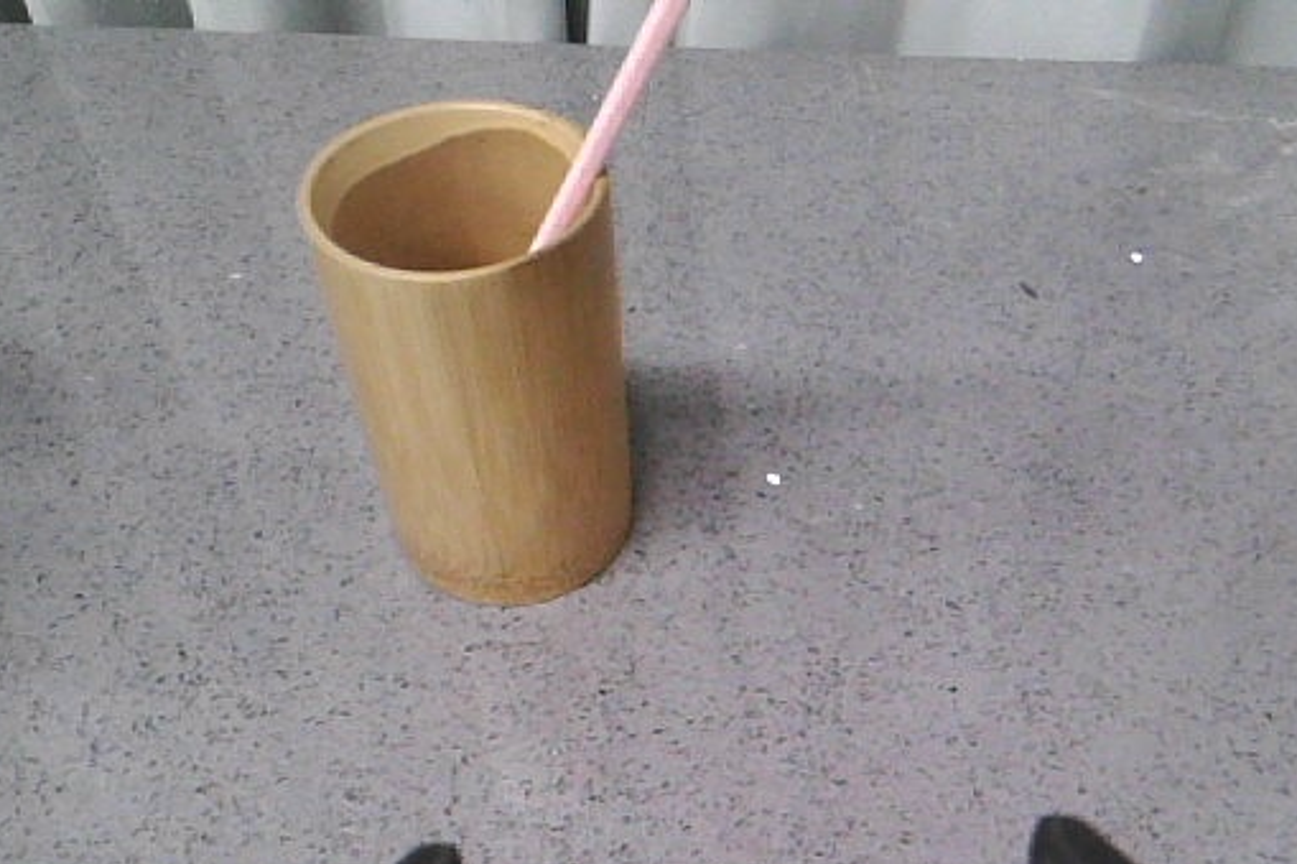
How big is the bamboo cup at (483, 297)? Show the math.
Real span ≈ 14.6 cm
Opposite edges: (426, 105), (570, 586)
Span in pixels = √((570 - 426)² + (586 - 105)²) = 502 px
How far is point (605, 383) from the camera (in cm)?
36.0
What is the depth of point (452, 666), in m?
0.387
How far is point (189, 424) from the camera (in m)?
0.454
